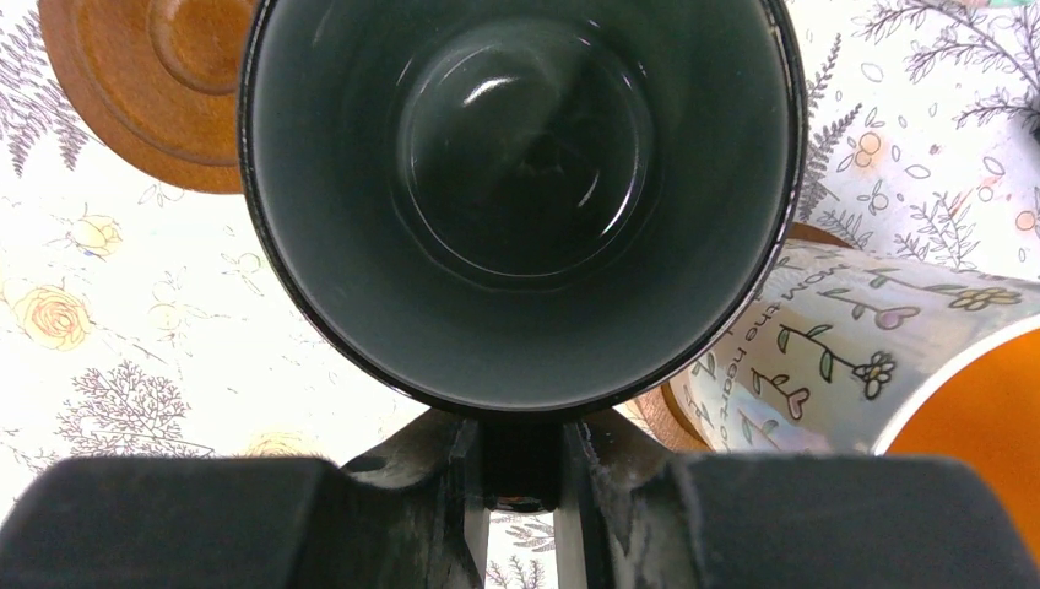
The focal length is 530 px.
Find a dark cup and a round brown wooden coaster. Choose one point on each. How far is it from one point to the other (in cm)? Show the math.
Dark cup: pixel (521, 158), depth: about 12.7 cm
Round brown wooden coaster: pixel (146, 54), depth: about 18.5 cm
Offset across the image: about 14.3 cm
Depth offset = 18.5 - 12.7 = 5.8 cm
Straight-line distance = sqrt(offset across the image^2 + depth offset^2) = sqrt(14.3^2 + 5.8^2) = 15.4 cm
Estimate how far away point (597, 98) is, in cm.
12.2
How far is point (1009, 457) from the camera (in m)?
0.126
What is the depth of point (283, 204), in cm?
8.9
